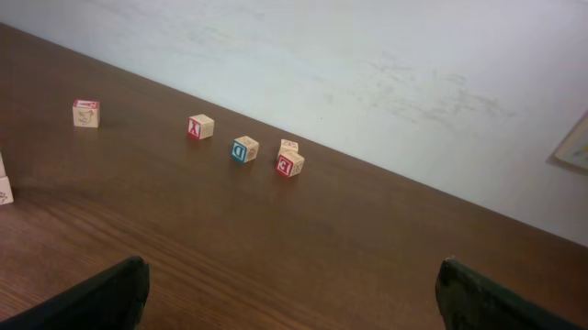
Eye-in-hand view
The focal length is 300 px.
Question: Estimate the left/right move needed to align the gripper with the block at [245, 146]. (Unit: m) Tell me briefly.
Answer: About 0.074 m to the left.

Question: Work out how far left or right the yellow-faced cube at [288, 146] is from the claw. (Unit: m) Tell me briefly.
Answer: Approximately 0.007 m to the left.

Question: Forward distance along the tool axis, fingertips to the yellow-faced cube at [288, 146]? (Unit: m) Tell me briefly.
Answer: 0.405 m along the approach axis.

